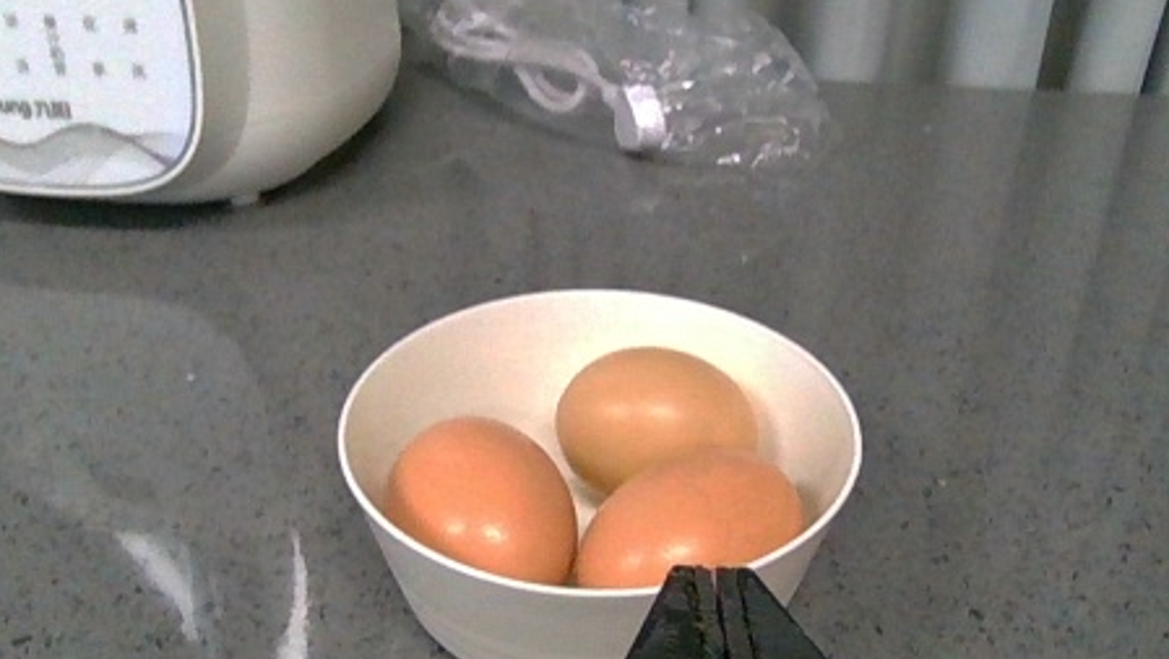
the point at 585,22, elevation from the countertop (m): 0.05
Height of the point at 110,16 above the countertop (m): 0.09
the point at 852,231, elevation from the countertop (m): 0.00
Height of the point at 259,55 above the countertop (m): 0.07
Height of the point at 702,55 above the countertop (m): 0.05
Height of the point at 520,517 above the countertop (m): 0.04
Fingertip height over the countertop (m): 0.11
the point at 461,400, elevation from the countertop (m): 0.03
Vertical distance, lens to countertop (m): 0.18
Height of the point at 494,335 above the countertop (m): 0.04
